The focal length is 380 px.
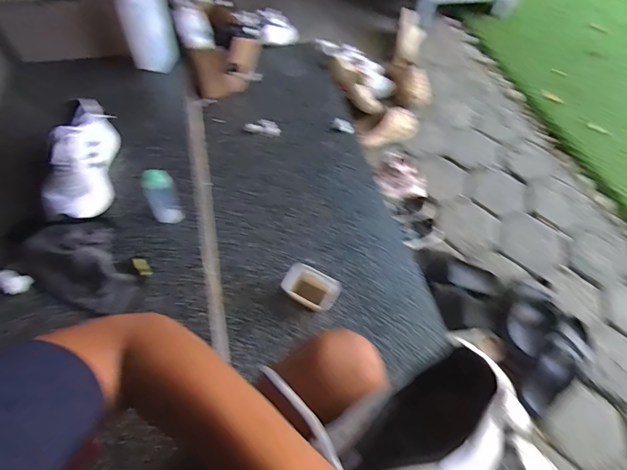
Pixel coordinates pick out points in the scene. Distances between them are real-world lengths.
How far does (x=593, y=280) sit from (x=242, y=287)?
1.047m

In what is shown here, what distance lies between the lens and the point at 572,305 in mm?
1150

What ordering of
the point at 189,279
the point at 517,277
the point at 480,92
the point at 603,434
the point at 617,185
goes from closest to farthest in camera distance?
the point at 189,279 < the point at 603,434 < the point at 517,277 < the point at 617,185 < the point at 480,92

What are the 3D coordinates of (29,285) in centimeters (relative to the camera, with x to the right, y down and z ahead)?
(-53.5, 9.5, 70.7)

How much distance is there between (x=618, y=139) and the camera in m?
1.504

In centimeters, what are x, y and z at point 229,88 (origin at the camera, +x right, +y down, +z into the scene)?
(-28.8, -49.5, 127.8)

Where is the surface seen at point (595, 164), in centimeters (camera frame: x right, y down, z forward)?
(108.3, -27.1, 147.5)

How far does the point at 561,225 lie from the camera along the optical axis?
51.66 inches

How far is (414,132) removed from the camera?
145.4cm

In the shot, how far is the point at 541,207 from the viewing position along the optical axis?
1.357 meters

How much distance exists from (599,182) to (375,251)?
959mm

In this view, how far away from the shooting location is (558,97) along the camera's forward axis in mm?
1616

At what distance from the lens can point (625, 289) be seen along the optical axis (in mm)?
1119

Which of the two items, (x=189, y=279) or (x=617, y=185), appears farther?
(x=617, y=185)

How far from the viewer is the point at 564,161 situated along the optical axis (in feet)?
4.870

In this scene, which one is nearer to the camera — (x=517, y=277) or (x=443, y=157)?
(x=517, y=277)

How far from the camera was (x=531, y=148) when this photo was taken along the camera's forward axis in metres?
1.524

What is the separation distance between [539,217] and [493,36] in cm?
107.4

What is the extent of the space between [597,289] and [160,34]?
60.26 inches

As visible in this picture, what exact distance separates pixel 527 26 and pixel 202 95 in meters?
1.749

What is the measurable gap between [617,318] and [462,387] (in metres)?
1.127

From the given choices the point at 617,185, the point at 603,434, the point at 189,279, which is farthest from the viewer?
the point at 617,185

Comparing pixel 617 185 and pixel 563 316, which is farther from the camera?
pixel 617 185
